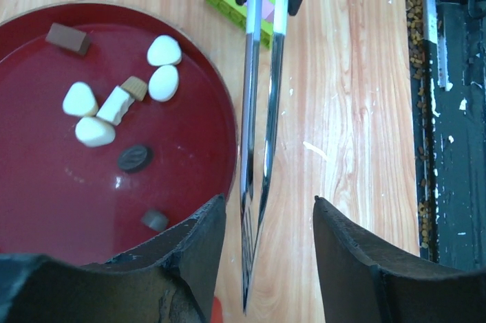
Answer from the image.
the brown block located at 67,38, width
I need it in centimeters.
approximately 2.4 centimeters
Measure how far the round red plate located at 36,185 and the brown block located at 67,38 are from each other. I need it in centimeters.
approximately 15.5 centimeters
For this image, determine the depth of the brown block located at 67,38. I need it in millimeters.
approximately 304 millimeters
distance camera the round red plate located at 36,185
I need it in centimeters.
approximately 30.0 centimeters
